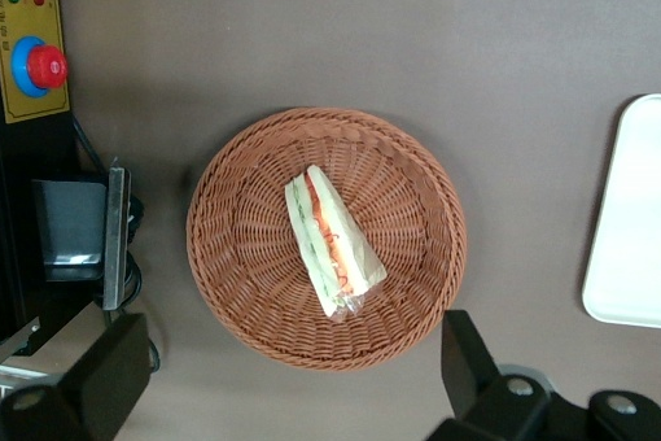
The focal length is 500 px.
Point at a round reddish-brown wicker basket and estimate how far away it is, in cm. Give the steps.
Position in the image: (241, 276)
Opposite edges: (187, 239), (465, 239)
Apparent size = 465 - 187 = 278 px
Real size ≈ 29.1 cm
Distance from the camera = focal length · real size / apparent size = 500 · 29.1 / 278 = 52.3 cm
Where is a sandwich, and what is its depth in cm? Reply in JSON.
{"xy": [332, 243], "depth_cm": 47.9}
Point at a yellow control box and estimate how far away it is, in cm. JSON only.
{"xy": [21, 4], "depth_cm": 46.4}
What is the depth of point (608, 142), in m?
0.547
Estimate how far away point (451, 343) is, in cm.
13.3
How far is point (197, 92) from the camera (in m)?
0.552
